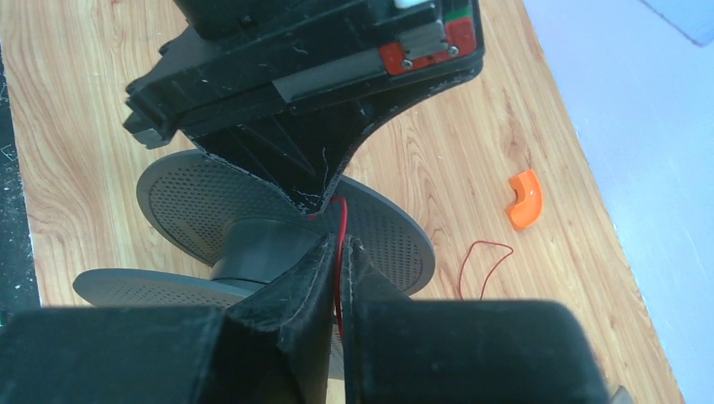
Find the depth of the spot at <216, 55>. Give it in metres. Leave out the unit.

0.085

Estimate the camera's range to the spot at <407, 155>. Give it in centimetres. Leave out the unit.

43.6

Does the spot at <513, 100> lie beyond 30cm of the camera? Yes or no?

yes

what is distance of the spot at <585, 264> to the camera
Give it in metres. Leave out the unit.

0.515

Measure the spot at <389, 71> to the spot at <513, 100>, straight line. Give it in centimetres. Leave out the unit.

53.1

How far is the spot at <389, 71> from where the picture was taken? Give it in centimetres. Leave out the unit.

8.3

